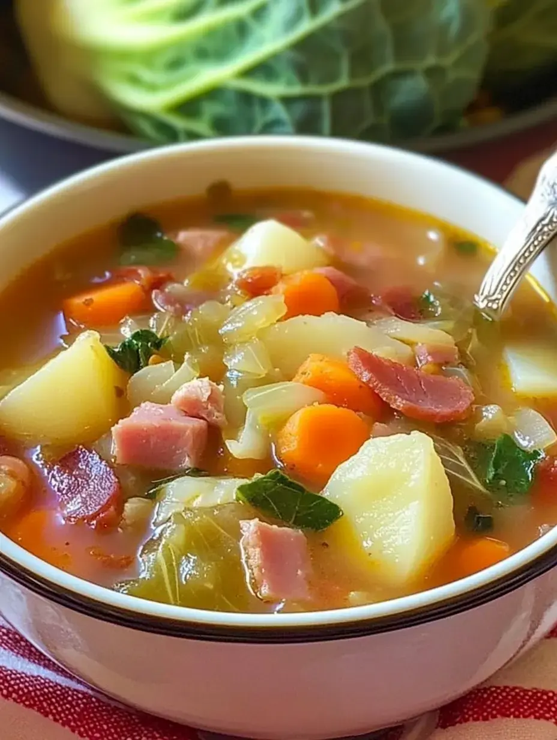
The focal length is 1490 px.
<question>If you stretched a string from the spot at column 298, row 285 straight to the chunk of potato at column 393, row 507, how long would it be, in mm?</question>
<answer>86</answer>
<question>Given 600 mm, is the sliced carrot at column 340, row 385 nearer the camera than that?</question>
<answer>Yep</answer>
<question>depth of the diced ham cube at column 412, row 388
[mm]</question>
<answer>381</answer>
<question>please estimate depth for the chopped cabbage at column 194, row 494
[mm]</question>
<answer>360</answer>
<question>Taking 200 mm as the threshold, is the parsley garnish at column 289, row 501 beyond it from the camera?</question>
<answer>Yep</answer>
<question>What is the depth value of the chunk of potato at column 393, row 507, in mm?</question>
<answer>352</answer>
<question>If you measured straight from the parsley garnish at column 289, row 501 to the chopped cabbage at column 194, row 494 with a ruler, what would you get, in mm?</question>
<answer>23</answer>
